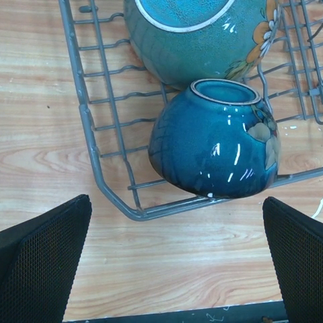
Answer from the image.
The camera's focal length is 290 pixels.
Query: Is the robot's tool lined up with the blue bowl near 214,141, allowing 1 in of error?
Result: No.
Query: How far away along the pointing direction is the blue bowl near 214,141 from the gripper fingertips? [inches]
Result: 2.8 in.
